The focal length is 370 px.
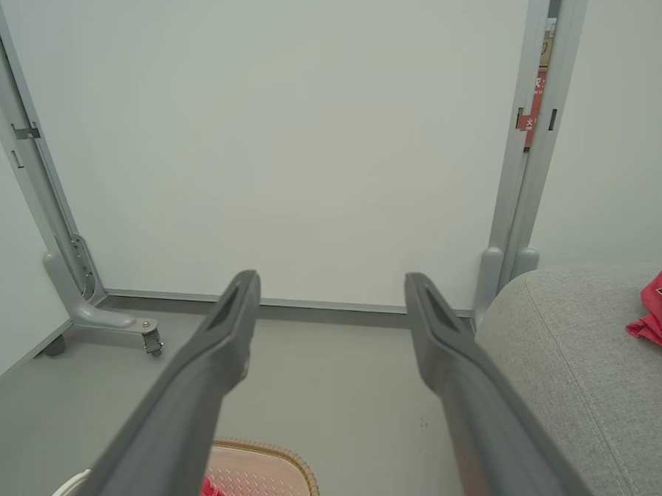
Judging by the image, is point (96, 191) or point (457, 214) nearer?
point (457, 214)

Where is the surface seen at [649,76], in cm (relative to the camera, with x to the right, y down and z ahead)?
(50.8, -27.4, 57.6)

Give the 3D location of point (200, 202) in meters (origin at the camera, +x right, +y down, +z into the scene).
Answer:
(-0.287, -0.099, 0.790)

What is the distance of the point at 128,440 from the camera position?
0.197 feet

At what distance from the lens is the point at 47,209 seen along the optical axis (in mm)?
778

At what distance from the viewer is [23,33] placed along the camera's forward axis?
2.204ft

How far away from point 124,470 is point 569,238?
0.824 m

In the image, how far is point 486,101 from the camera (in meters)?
0.631

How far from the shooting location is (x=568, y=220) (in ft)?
2.287

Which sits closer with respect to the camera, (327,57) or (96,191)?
(327,57)

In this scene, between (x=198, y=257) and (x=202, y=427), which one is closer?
(x=202, y=427)

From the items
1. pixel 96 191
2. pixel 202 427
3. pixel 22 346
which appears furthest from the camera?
pixel 96 191

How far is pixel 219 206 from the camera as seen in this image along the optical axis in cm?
78.6

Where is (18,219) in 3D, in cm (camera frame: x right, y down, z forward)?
(-62.0, -5.7, 68.5)

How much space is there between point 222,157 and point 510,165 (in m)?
0.554

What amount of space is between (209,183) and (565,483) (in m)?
0.791

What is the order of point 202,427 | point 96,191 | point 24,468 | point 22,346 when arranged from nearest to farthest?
point 202,427, point 24,468, point 22,346, point 96,191

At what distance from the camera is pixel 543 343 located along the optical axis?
37.5cm

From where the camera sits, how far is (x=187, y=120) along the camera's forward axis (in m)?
0.712

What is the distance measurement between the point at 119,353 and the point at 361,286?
23.30 inches

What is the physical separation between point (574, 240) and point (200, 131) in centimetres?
76.5

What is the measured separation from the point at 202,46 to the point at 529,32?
1.817ft

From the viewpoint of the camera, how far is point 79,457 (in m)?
0.607
